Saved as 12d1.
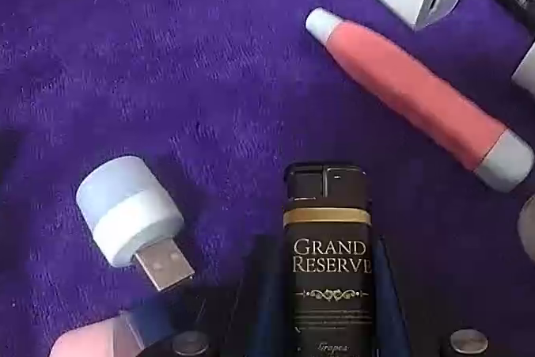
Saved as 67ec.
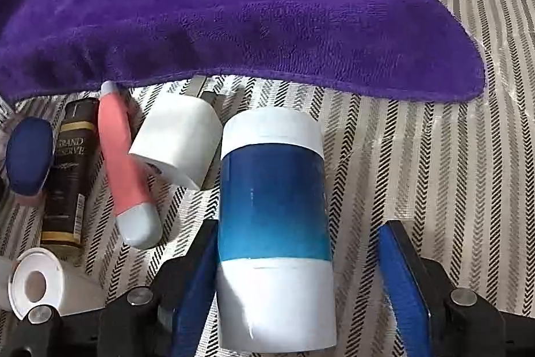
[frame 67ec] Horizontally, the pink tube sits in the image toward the left.
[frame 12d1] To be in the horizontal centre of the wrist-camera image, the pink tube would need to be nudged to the left.
